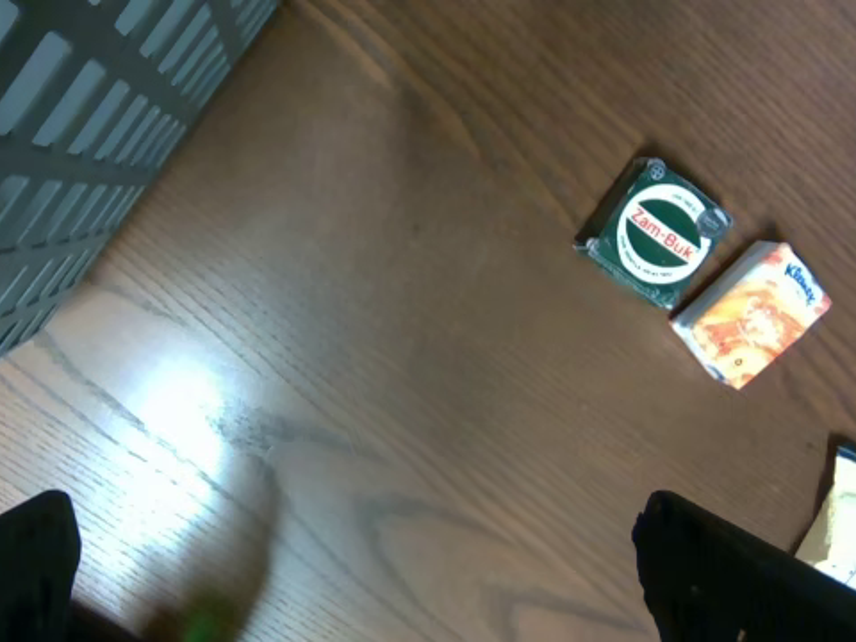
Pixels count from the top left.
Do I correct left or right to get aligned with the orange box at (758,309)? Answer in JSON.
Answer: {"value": "right"}
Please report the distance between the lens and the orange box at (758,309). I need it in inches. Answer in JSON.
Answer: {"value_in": 13.0}
